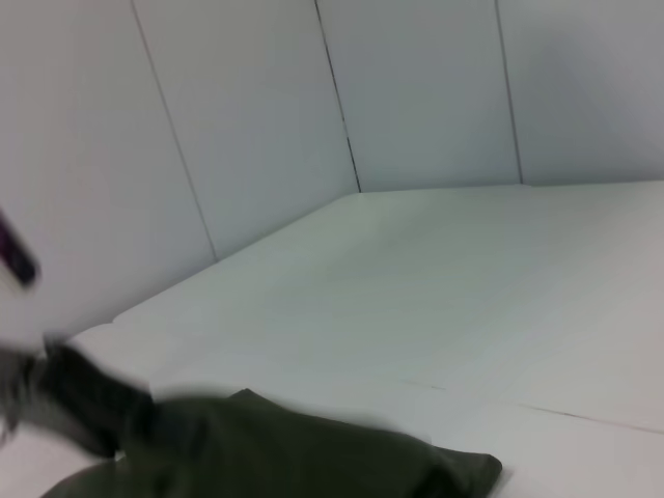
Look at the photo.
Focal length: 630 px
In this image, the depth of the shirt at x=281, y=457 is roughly 458 mm.
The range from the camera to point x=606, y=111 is 923 mm.
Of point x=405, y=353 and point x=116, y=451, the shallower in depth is point x=116, y=451.
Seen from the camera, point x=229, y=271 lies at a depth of 1018 mm.
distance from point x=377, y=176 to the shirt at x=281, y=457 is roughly 887 mm
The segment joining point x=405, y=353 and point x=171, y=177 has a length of 588 mm.
